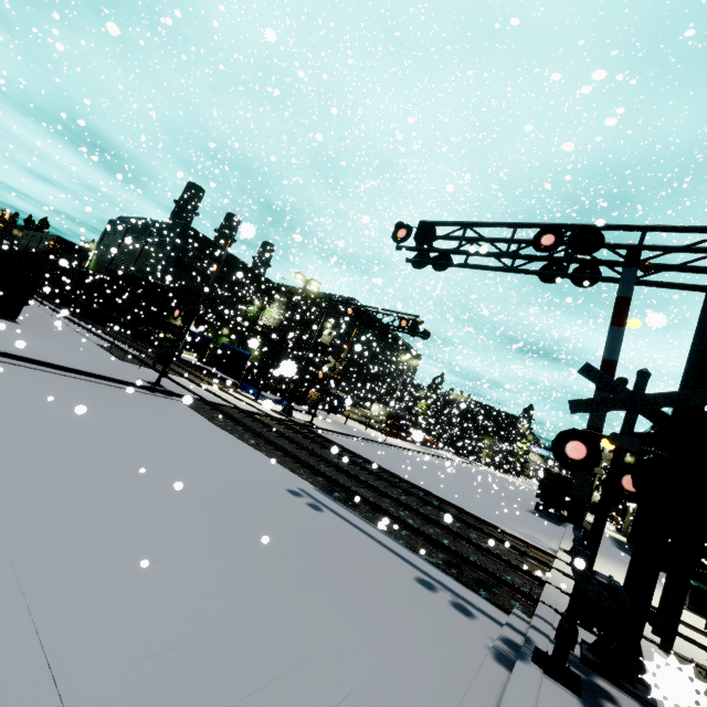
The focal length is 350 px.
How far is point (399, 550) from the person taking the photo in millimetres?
8789

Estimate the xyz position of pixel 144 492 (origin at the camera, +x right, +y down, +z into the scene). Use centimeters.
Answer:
(-391, 259, 661)

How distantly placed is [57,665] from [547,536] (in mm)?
22536

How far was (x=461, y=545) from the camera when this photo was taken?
1101 cm

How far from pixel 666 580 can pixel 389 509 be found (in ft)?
23.2

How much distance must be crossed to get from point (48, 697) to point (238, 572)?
2687 millimetres

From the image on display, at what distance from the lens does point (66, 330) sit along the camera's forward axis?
78.5ft

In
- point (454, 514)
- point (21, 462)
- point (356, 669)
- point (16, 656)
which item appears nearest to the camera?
point (16, 656)

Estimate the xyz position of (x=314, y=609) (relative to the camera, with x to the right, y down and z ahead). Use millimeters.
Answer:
(-575, 3750, 5184)

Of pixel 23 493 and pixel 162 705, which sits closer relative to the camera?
pixel 162 705

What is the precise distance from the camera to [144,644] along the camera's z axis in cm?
355

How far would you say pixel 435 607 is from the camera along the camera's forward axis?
6703mm

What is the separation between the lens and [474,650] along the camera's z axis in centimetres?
579

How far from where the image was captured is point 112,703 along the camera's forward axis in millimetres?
2920

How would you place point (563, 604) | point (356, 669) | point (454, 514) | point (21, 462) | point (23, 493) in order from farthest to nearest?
point (454, 514)
point (563, 604)
point (21, 462)
point (23, 493)
point (356, 669)

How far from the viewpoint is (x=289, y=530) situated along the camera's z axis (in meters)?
7.45

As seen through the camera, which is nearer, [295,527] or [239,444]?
[295,527]

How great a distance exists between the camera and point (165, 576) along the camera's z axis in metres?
4.63

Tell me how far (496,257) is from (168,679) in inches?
398

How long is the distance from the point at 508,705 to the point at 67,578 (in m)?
5.43

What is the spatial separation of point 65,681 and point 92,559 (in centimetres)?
171

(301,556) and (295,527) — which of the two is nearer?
(301,556)

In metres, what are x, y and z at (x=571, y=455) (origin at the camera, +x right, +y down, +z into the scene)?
(3.79, 1.78, 6.15)
